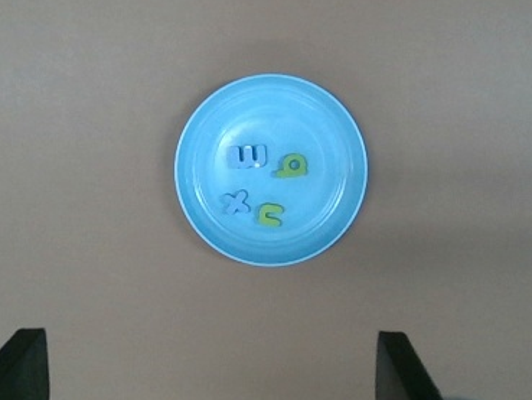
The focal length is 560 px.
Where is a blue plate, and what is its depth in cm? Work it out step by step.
Pixel: (273, 153)
Opposite edges: (175, 169), (366, 169)
Span in the image = 366 − 175 = 191 px
Actual span ≈ 19.9 cm
Depth = focal length × actual span ÷ span in the image = 560 × 19.9 ÷ 191 = 58.3 cm
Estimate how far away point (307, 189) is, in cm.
60.0
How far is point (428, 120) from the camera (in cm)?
60.7
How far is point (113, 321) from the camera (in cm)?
61.1
